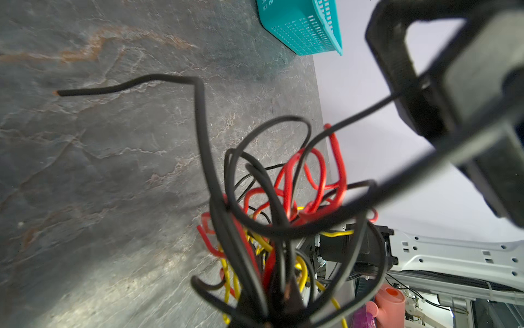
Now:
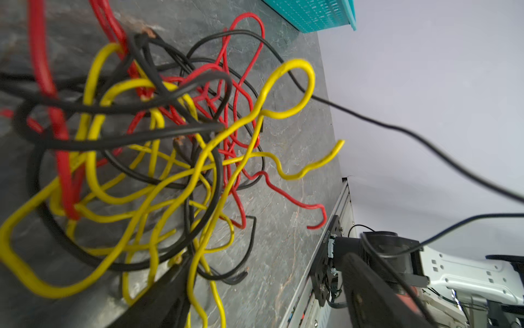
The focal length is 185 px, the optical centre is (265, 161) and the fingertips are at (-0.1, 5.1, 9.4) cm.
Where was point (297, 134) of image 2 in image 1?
[290, 135]
